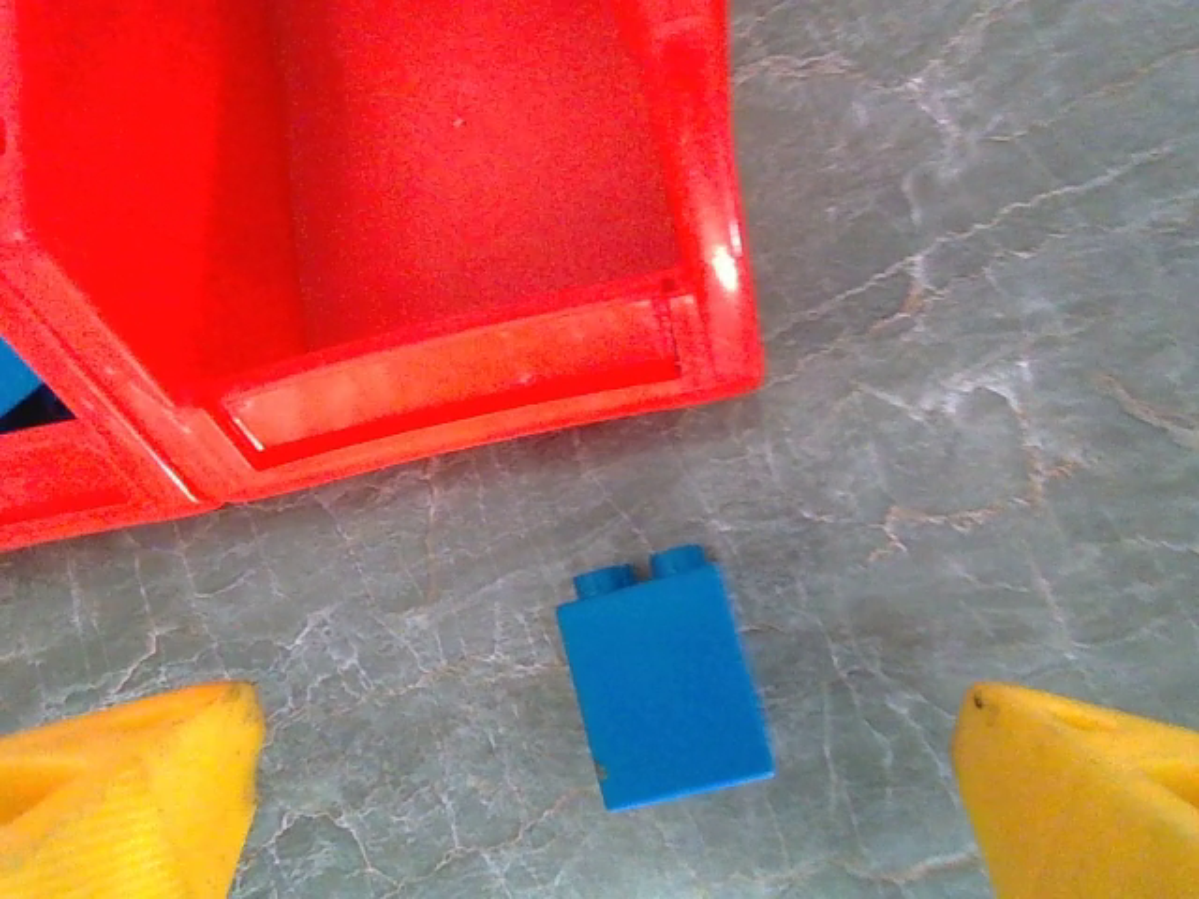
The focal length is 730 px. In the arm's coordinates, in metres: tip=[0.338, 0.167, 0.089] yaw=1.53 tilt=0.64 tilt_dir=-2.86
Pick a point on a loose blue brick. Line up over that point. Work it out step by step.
Loose blue brick: at (664, 684)
Spot straight below the gripper: (662, 669)
Offset right in the image ≈ 0.000 m
Offset up in the image ≈ -0.002 m
Image right, in the arm's axes = (cos(yaw), sin(yaw)) = (cos(1.53), sin(1.53)) = (0.041, 0.999)
Image up, in the arm's axes = (-sin(yaw), cos(yaw)) = (-0.999, 0.041)
Move = offset right × image right + offset up × image up = 0.000 × (0.041, 0.999) + (-0.002) × (-0.999, 0.041) = (0.002, 0.000) m
New position = tip + move = (0.338, 0.167) + (0.002, 0.000) = (0.340, 0.167) m
Distance to move = √(0.002² + 0.000²) = 0.002 m
Lined up before moving (within 0.02 m)? 0.002 < 0.02, so yes
